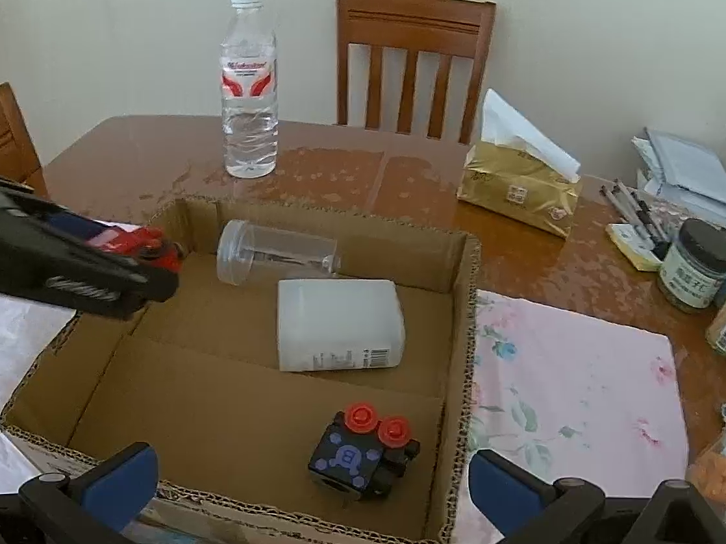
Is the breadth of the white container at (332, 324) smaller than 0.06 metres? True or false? False
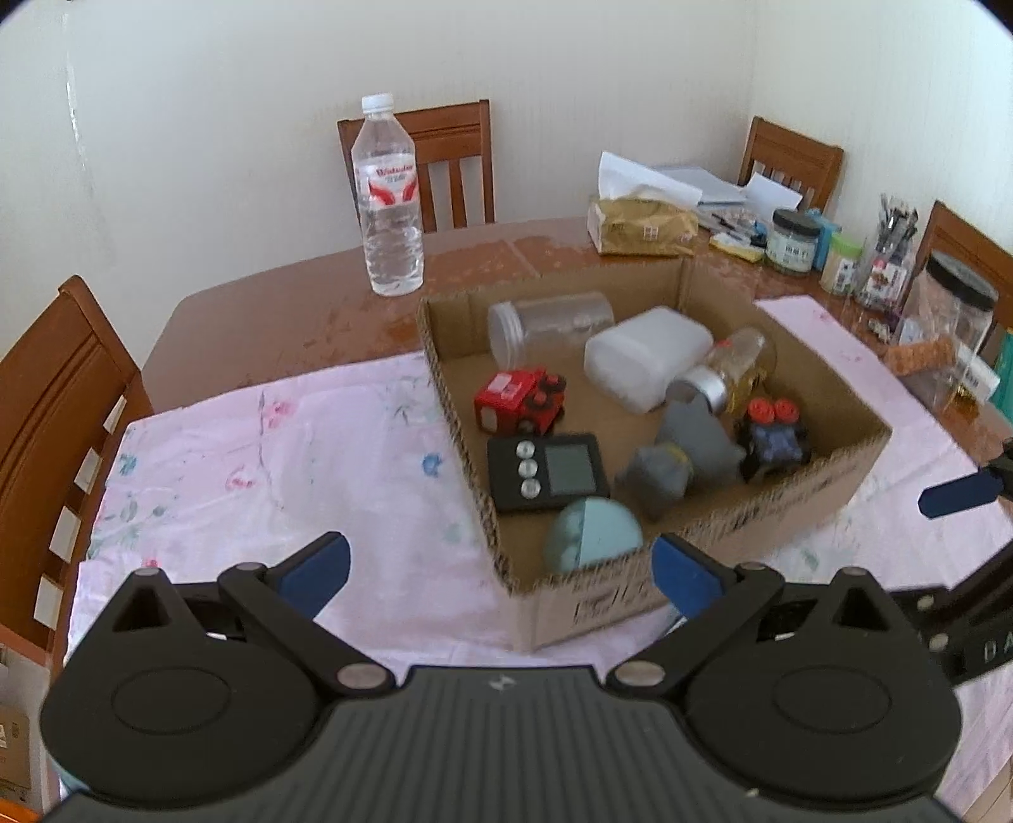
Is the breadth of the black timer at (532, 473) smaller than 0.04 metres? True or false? False
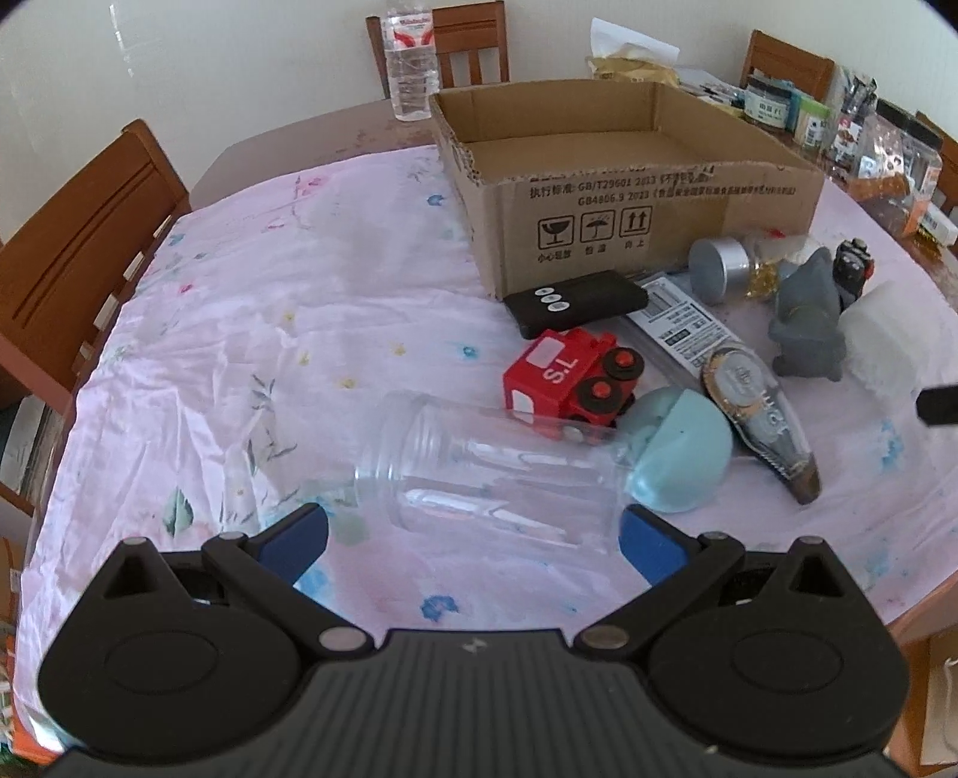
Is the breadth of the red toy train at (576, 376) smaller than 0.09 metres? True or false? True
